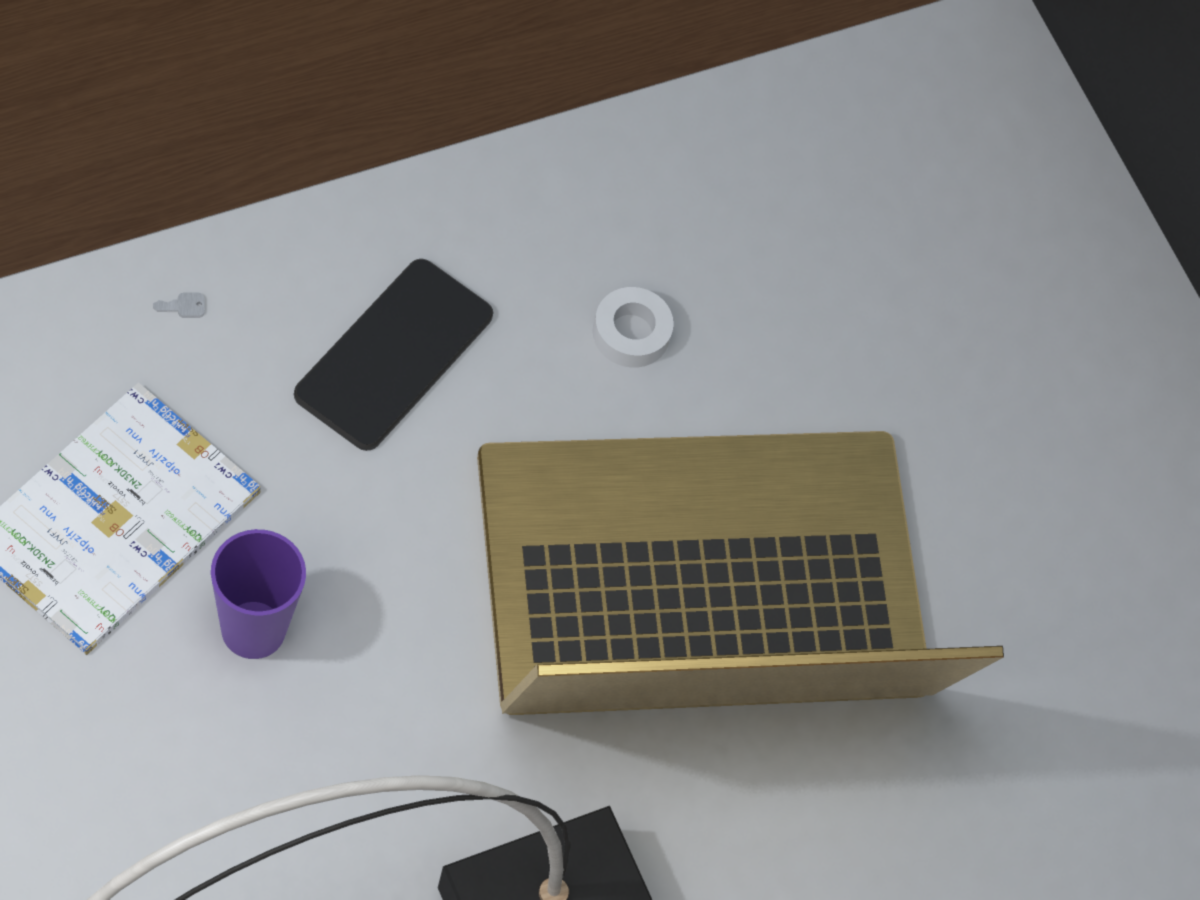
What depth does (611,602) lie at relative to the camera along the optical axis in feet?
7.887

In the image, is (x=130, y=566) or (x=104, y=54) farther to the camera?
(x=104, y=54)

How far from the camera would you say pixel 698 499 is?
2.452 m

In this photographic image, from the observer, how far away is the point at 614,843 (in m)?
2.282

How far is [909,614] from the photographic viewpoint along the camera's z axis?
7.976 feet

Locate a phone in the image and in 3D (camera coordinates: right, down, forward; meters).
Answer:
(393,354), at (-0.153, -0.071, 2.480)

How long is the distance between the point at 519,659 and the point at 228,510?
0.776ft

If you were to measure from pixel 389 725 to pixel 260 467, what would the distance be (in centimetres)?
22.2

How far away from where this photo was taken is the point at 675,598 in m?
2.412

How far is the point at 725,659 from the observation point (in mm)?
2192

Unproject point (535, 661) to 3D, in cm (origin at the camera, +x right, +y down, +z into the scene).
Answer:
(-4.6, 15.0, 237.5)

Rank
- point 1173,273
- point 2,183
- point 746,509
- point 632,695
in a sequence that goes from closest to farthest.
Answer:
point 632,695 < point 746,509 < point 1173,273 < point 2,183

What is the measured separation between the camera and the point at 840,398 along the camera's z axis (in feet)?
8.270

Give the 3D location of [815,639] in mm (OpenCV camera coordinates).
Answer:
(156, 137, 2412)

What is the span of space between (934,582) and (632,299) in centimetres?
31.1

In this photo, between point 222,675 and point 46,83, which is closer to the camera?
point 222,675

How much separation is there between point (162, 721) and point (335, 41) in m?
1.244

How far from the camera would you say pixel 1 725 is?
2315 mm
